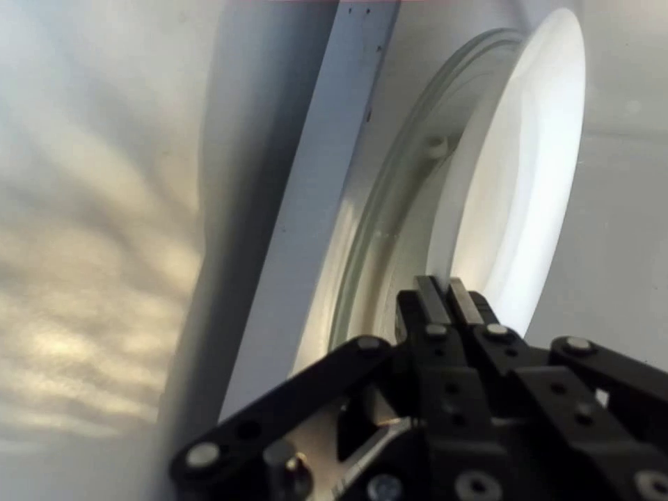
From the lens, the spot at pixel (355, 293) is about 7 inches away.
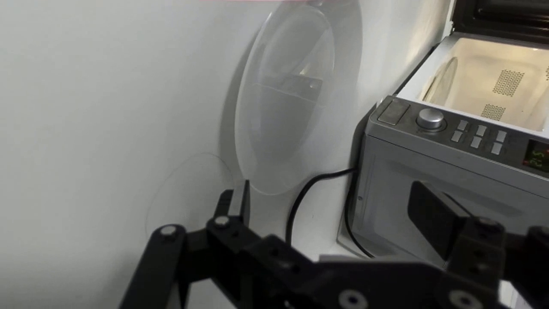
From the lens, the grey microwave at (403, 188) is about 18 inches away.
